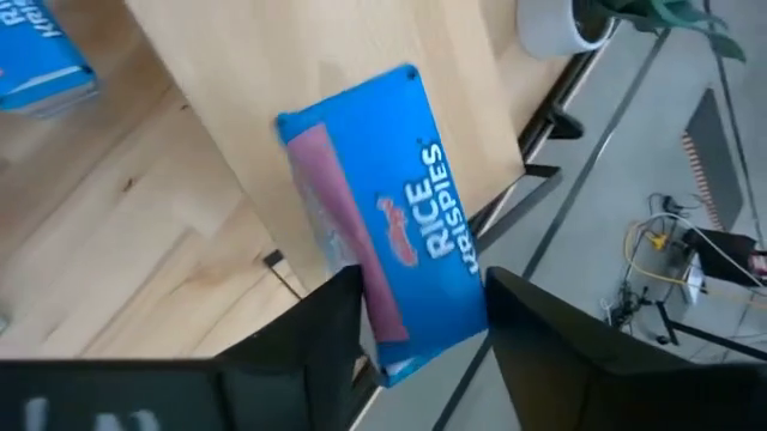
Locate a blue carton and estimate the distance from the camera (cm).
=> (384, 216), 9.1 cm
